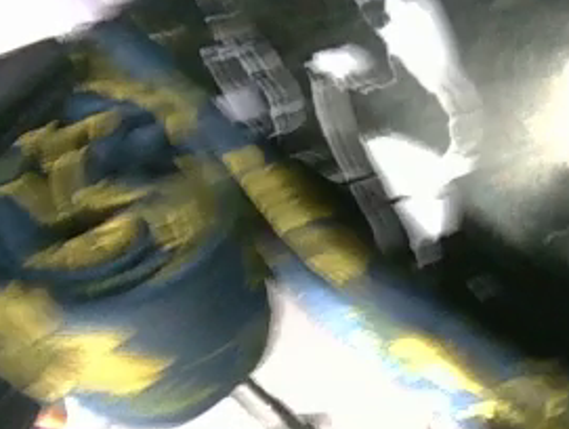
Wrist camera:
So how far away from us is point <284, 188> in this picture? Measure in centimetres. 14.4
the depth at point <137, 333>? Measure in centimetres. 15.2
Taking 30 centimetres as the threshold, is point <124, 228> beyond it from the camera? no
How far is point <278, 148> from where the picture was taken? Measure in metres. 0.146
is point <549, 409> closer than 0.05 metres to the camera no
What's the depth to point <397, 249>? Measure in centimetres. 13.2
